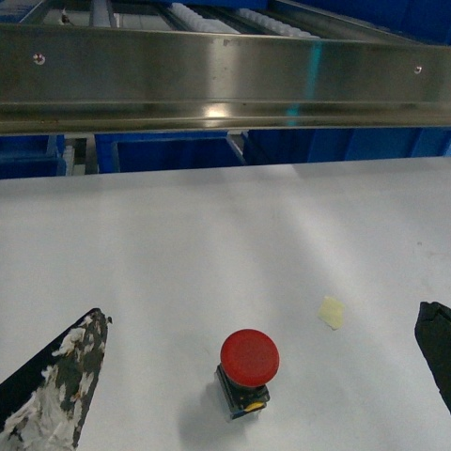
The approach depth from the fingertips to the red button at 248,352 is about 10 cm.
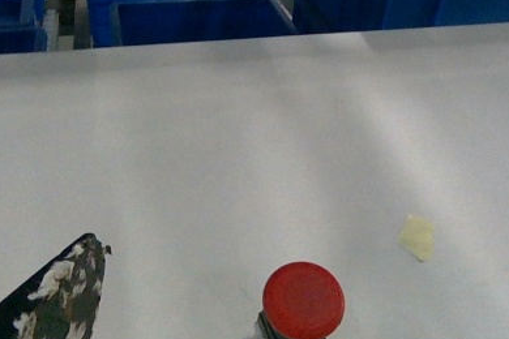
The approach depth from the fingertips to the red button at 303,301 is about 9 cm.
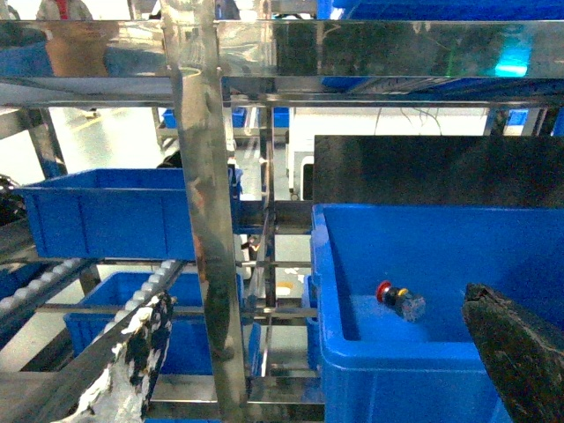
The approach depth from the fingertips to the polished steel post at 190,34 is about 19 cm.
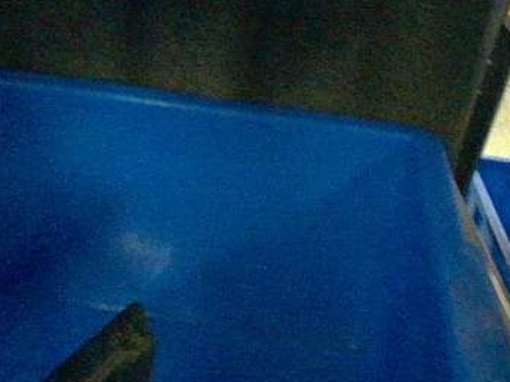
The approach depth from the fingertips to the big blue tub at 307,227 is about 22 cm.
